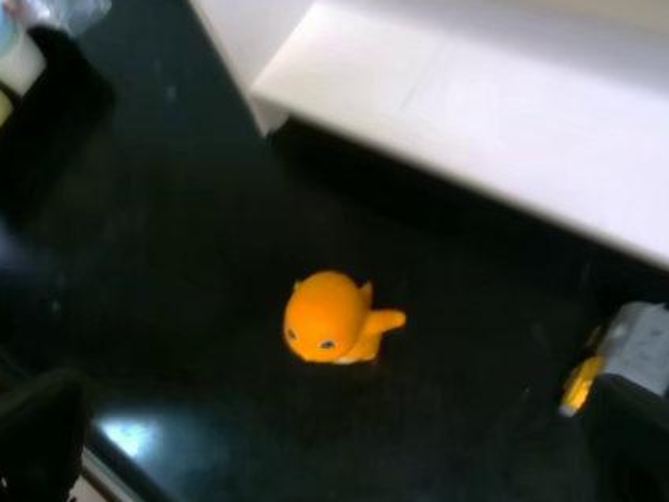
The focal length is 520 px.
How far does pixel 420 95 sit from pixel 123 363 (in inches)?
15.67

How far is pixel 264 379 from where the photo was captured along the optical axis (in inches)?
19.55

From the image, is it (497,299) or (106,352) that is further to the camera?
(106,352)

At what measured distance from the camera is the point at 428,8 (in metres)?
0.514

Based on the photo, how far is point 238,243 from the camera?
0.560 m

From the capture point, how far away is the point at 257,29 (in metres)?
0.498

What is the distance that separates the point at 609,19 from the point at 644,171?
15.1 cm

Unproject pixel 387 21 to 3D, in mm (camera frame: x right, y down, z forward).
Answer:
(52, -229, 517)

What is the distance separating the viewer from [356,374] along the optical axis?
0.486 m

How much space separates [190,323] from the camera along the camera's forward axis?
532 millimetres

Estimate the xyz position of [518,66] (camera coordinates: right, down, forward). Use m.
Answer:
(0.164, -0.165, 0.471)

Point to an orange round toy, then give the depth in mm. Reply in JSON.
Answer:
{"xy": [337, 318], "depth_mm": 402}

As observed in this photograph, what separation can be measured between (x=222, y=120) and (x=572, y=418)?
489mm

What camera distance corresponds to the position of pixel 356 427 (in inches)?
18.40

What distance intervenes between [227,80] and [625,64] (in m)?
0.441

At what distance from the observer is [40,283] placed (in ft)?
1.904

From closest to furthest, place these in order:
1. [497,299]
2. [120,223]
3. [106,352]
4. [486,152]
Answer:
[486,152] → [497,299] → [106,352] → [120,223]
